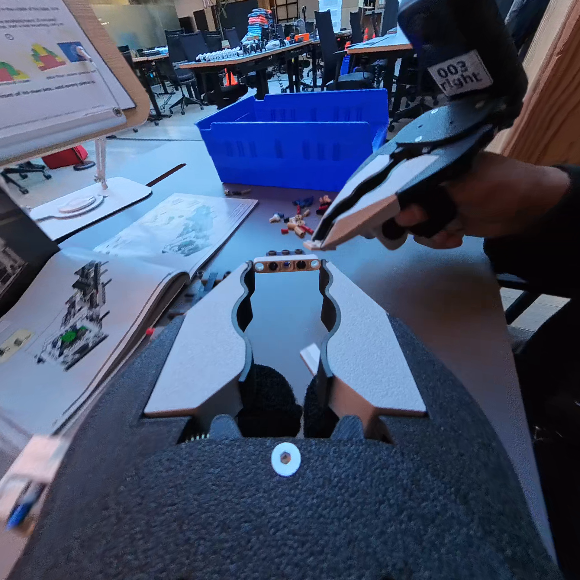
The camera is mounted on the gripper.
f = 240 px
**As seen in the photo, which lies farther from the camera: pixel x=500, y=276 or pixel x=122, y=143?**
pixel x=122, y=143

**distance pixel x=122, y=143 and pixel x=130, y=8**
399.9 centimeters

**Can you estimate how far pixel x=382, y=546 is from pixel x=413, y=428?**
2.6 centimeters

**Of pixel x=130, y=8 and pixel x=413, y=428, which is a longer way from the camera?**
pixel x=130, y=8

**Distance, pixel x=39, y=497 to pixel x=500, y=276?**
45.9 centimeters

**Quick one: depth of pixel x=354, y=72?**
273.8 centimeters

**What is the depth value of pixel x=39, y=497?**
11.2 centimeters

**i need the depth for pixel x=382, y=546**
3.9 centimeters

